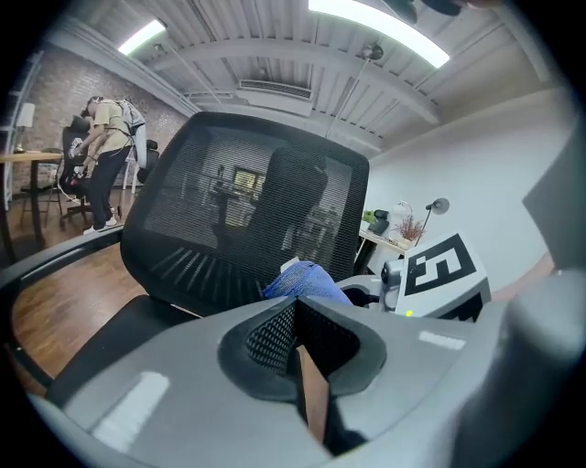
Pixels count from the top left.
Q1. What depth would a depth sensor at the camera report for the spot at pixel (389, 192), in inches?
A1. 92.8 in.

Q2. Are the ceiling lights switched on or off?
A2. Switched on

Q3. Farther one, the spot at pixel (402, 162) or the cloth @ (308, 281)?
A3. The spot at pixel (402, 162).

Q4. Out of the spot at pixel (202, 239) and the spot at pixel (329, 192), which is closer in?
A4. The spot at pixel (202, 239).

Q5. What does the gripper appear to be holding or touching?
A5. A blue cloth

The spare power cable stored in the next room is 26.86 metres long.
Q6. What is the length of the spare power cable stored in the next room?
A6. 26.86 metres

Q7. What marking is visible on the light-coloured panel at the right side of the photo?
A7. The panel bears a bold black-and-white square marker pattern.

